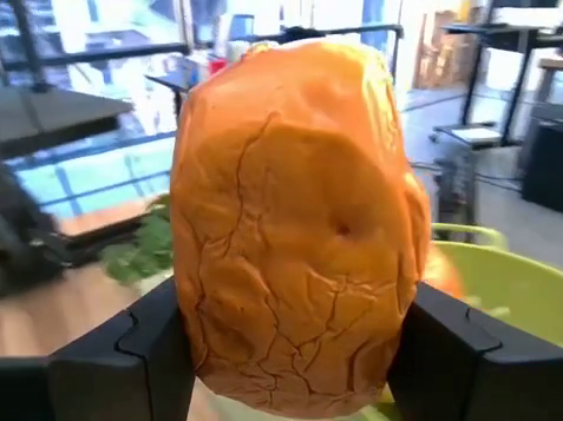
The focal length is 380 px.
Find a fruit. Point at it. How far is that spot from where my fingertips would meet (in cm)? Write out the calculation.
Where the fingertips would meet: at (291, 273), depth ≈ 10.9 cm
Fruit: at (301, 203), depth ≈ 6.7 cm
Ahead = object depth - fingertip depth = 6.7 - 10.9 = -4.2 cm
Right of the fingertips ≈ -0.2 cm
Down from the fingertips ≈ -1.9 cm
Straight-line distance = √(ahead² + right² + down²) = √((-4.2)² + (-0.2)² + (-1.9)²) = 4.6 cm
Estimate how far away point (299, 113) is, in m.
0.07
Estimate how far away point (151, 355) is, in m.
0.06
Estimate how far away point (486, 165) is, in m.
2.84
